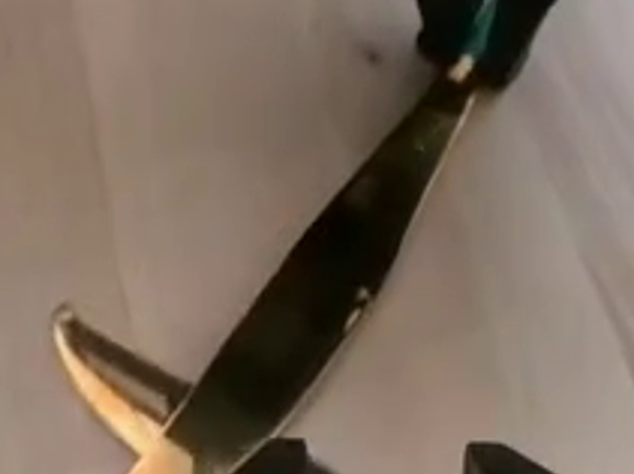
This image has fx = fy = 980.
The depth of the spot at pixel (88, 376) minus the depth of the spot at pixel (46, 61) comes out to -4 cm.
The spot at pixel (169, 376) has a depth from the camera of 18 cm.
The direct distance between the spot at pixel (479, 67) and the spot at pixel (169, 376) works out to 10 cm.
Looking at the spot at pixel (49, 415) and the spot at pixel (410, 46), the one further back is the spot at pixel (410, 46).
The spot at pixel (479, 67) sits 22 cm from the camera.
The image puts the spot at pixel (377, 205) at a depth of 20 cm.
